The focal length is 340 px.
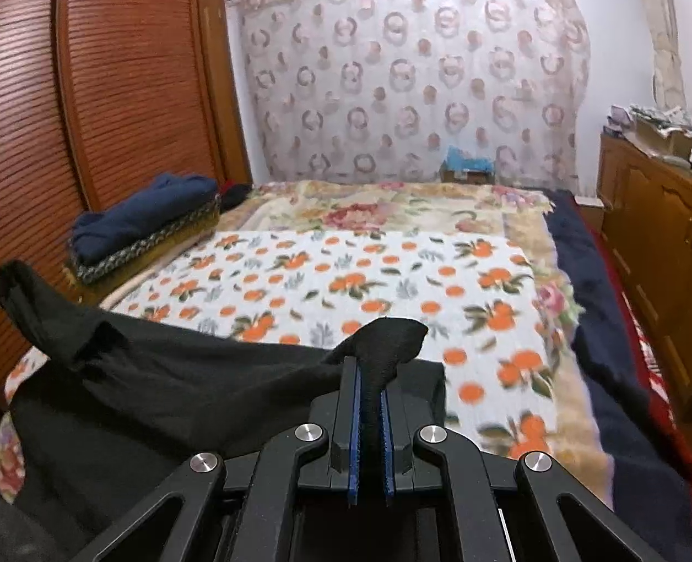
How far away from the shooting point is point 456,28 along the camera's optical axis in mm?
1532

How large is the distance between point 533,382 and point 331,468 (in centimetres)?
23.4

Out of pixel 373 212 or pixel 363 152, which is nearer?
pixel 373 212

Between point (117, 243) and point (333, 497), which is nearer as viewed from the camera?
point (333, 497)

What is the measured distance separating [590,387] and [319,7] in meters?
2.39

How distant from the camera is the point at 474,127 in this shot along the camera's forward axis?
6.057ft

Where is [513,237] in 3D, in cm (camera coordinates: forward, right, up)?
(99.9, 53.8, 14.1)

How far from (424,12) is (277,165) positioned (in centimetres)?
150.8

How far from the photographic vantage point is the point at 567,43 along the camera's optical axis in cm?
130.6

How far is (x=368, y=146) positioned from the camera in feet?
6.99

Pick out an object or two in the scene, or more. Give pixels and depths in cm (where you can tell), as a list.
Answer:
- bed [376, 266]: 42.9 cm
- wardrobe [117, 96]: 85.9 cm
- ring-patterned curtain [414, 67]

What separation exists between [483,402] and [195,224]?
20.89 inches

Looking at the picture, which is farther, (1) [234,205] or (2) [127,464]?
(1) [234,205]

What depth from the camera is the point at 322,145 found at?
2.22 m

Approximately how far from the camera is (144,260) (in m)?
0.49

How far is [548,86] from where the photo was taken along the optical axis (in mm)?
1501

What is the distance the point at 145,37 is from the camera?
87.6 centimetres

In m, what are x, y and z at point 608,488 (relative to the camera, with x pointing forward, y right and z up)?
(0.293, 0.354, -0.289)
